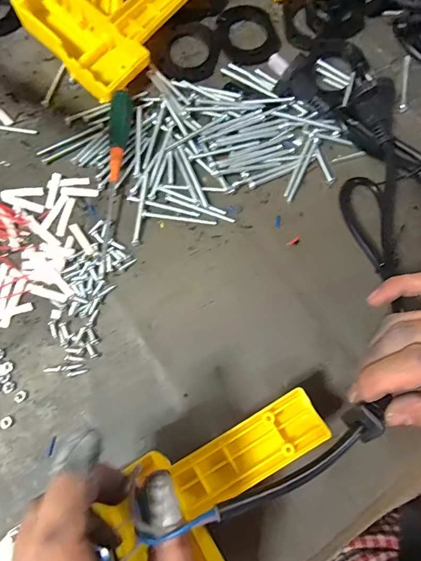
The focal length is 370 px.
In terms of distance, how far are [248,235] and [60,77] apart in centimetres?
20.8

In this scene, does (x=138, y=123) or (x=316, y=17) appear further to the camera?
(x=316, y=17)

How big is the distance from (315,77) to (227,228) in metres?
0.159

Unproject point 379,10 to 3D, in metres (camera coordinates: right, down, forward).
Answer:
(0.147, -0.234, 0.339)

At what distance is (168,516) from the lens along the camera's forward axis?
0.157 meters

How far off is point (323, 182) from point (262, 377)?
160 mm

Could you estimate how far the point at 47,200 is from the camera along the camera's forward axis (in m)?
0.289

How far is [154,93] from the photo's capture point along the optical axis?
0.317 metres

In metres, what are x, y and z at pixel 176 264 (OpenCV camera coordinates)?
(-0.026, -0.012, 0.282)

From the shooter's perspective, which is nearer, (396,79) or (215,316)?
(215,316)

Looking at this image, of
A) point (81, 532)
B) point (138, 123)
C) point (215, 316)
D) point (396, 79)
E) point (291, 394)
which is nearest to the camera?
point (81, 532)

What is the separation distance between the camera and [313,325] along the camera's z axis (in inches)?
10.77

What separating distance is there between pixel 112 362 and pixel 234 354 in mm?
87

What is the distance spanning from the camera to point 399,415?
0.612ft

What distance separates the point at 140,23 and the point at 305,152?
0.562 feet

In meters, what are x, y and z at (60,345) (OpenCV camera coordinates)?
(-0.107, 0.047, 0.259)

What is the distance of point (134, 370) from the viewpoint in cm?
26.1

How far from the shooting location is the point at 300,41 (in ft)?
1.097

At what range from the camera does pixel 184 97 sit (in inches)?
12.28

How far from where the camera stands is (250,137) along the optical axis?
0.999 feet

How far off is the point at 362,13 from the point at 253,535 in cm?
43.0

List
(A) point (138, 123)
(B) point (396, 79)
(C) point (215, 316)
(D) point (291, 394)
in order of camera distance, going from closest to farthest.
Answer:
(D) point (291, 394) → (C) point (215, 316) → (A) point (138, 123) → (B) point (396, 79)

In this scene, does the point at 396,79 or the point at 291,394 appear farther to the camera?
the point at 396,79
